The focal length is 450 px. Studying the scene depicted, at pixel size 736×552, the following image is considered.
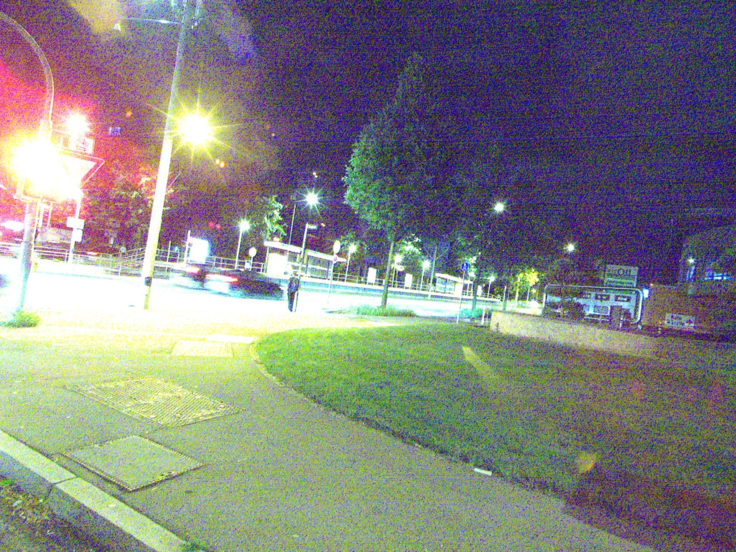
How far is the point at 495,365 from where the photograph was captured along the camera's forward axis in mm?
6267

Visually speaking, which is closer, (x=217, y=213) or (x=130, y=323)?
(x=130, y=323)

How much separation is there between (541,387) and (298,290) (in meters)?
15.1

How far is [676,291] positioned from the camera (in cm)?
5512

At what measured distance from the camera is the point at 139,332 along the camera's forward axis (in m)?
9.21

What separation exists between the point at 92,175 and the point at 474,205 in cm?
3022

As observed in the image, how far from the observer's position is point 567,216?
60796 millimetres

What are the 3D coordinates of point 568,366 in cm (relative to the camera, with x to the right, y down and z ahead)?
(280, 121, 625)

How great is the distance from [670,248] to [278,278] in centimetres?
4801

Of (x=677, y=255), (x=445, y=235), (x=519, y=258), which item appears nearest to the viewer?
(x=445, y=235)

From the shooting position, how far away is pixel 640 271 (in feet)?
188

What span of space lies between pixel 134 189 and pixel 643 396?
4952 cm

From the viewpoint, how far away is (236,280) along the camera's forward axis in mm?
23715

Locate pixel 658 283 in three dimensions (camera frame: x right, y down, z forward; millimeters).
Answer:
(36549, 890, 56466)

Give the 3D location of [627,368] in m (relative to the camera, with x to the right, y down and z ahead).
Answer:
(3.61, 1.23, 6.22)

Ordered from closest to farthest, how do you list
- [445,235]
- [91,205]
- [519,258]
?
[445,235] < [519,258] < [91,205]

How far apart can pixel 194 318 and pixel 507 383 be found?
943 cm

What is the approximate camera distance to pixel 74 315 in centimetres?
1062

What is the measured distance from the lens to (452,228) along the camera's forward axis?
25.1 metres

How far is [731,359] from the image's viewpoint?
9.01m

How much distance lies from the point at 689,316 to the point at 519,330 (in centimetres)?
5868

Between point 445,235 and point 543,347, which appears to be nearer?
point 543,347

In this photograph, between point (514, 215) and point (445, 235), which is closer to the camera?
point (445, 235)
